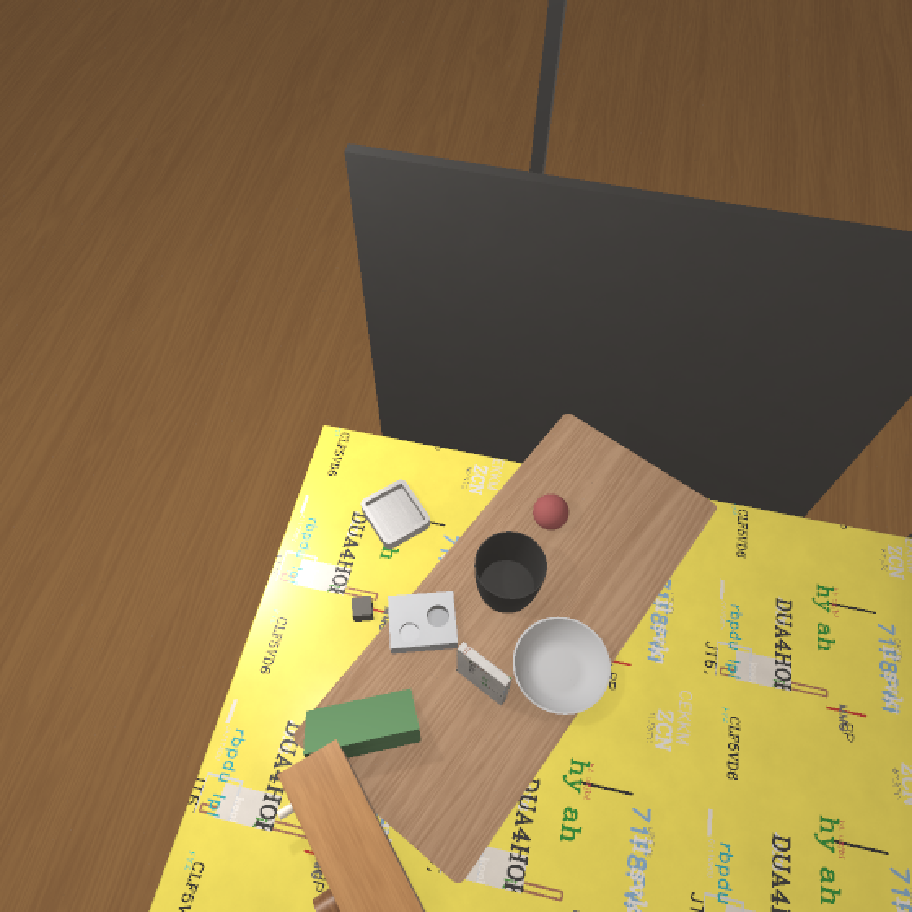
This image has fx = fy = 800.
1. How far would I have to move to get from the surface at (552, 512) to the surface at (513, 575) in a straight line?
11.5 cm.
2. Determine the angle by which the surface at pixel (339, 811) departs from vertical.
90°.
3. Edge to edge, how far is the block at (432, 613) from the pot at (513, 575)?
3.6 cm.
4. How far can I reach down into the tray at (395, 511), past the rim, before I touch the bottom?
1.4 cm.
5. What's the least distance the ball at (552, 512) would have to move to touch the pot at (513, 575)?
5.7 cm.
